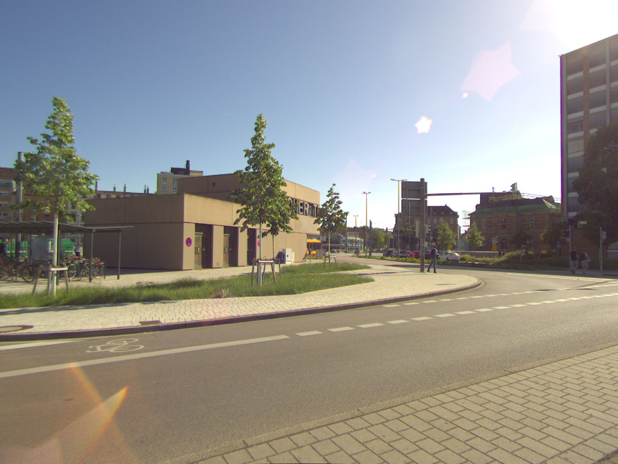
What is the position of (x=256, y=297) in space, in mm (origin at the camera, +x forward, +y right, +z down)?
(10841, -1517, 1787)

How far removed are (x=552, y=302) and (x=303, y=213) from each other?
3042 cm

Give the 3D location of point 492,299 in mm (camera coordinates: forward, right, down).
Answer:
(10238, 4916, 1743)

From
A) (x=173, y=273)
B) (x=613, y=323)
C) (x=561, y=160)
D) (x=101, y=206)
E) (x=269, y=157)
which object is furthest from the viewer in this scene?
(x=561, y=160)

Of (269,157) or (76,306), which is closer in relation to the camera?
(76,306)

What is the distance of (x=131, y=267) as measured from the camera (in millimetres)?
23267

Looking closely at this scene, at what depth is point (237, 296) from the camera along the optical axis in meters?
10.6

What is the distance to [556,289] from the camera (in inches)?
512

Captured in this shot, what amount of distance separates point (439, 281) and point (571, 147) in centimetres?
7488

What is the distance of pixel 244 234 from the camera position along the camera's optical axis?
2938cm

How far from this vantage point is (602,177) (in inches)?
1986

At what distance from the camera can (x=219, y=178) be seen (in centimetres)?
3312

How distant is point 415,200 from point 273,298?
1881cm

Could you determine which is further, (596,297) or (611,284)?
(611,284)

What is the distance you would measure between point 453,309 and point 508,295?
11.2ft

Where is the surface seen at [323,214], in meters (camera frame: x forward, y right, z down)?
(25.99, 0.99, -1.19)

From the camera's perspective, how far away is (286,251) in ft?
114

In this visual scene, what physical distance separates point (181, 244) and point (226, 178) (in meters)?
11.1

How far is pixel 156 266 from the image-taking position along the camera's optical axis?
24.0 m

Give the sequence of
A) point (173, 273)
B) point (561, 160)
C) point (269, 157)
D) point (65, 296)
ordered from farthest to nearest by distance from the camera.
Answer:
1. point (561, 160)
2. point (173, 273)
3. point (269, 157)
4. point (65, 296)

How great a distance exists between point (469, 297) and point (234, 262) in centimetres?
2022

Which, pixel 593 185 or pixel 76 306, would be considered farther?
pixel 593 185

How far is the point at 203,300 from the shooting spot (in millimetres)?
10045
